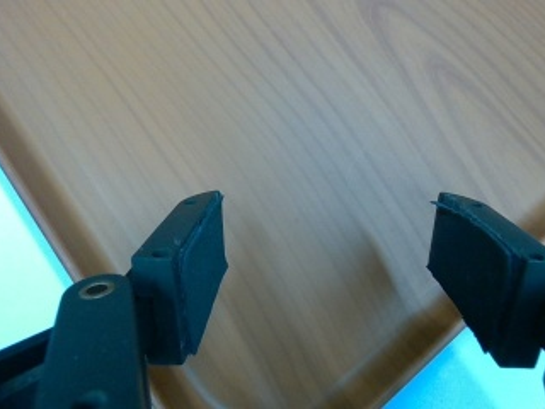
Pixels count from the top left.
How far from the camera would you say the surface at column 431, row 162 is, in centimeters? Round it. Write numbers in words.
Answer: thirteen centimetres
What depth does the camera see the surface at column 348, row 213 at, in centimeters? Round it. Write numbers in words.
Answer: twelve centimetres
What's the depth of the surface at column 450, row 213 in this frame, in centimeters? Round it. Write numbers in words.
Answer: eight centimetres
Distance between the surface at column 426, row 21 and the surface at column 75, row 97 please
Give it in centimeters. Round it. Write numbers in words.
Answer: fourteen centimetres
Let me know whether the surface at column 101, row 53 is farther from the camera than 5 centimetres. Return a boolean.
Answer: true
